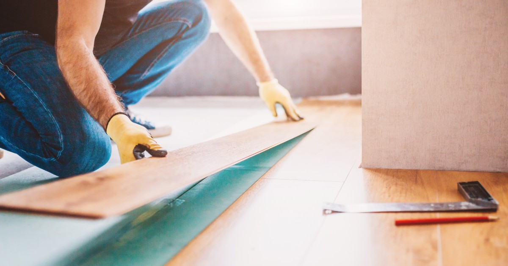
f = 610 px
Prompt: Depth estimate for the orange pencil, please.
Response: Looks like 1.08 meters.

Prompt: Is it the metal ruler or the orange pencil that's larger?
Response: The metal ruler is the bigger object.

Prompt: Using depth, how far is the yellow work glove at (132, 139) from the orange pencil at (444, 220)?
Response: approx 0.63 meters

